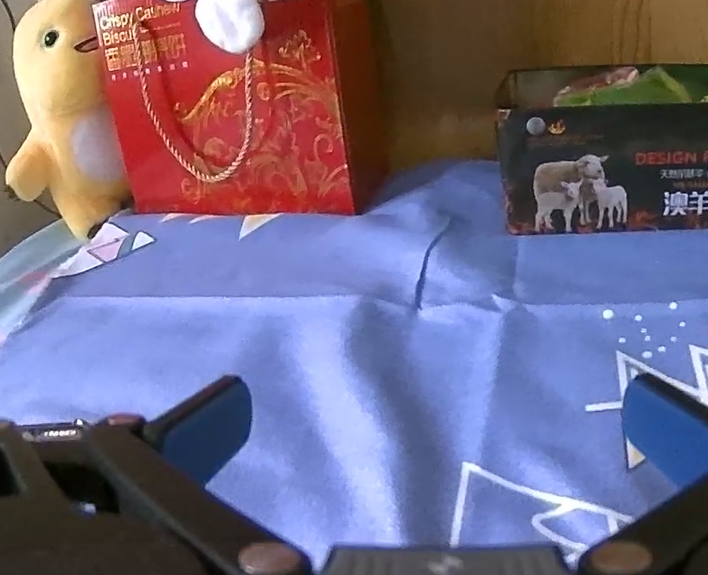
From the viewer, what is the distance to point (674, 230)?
0.34 metres

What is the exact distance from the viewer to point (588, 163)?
336 mm

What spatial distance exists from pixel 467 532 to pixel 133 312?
26.7 cm

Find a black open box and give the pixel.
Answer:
(650, 174)

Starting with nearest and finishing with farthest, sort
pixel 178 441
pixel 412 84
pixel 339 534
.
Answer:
pixel 178 441 → pixel 339 534 → pixel 412 84

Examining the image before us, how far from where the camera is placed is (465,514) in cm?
20.6

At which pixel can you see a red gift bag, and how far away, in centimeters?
(240,87), 42.1 centimeters

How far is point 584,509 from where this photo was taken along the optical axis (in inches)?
7.59

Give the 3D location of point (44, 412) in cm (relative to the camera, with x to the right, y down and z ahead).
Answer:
(-18.2, 7.4, 30.7)

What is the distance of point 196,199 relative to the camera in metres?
0.49

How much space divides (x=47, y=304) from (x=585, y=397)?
379mm

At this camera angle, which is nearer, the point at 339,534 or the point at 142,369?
the point at 339,534

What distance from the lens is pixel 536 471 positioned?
0.21 meters

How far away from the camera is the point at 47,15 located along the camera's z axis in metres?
0.43

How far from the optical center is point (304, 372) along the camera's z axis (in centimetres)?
29.5

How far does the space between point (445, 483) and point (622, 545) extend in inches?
6.66

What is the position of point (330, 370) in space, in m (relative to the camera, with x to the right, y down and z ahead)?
(-0.012, 0.041, 0.289)

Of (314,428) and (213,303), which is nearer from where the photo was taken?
(314,428)

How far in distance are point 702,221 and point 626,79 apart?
0.13 m

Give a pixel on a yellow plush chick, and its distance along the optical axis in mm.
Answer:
[60,103], 457 mm
